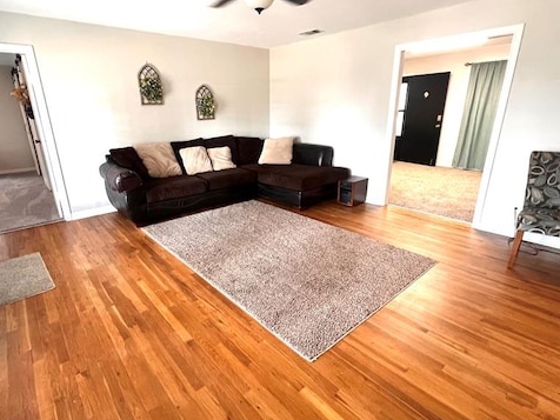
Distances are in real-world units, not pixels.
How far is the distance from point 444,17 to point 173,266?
400cm

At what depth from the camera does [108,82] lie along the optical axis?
3776mm

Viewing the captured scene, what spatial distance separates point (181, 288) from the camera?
237cm

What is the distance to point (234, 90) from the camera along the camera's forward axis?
17.1 feet

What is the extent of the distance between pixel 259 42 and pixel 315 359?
16.1 feet

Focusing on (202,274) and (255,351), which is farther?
(202,274)

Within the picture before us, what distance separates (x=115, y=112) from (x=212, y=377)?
148 inches

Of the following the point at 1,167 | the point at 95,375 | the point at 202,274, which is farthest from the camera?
the point at 1,167

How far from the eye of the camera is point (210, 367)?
1675mm

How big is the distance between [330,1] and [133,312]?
343cm

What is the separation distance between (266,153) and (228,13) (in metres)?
2.17

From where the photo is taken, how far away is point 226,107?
204 inches

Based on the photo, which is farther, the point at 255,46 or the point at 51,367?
the point at 255,46

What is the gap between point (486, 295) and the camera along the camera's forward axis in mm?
2401

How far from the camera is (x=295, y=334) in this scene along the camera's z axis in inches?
75.7

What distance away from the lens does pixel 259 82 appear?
18.2 feet

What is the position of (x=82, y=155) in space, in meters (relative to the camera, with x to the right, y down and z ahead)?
(-2.64, -0.72, 3.75)

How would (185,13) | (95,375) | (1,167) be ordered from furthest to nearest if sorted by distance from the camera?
(1,167)
(185,13)
(95,375)

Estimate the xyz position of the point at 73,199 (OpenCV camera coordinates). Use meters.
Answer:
(-2.78, -0.14, 3.76)

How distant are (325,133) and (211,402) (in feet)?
14.1

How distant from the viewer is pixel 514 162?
3.32 metres

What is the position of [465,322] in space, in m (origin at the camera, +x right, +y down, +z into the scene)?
(1.23, 0.75, 2.10)
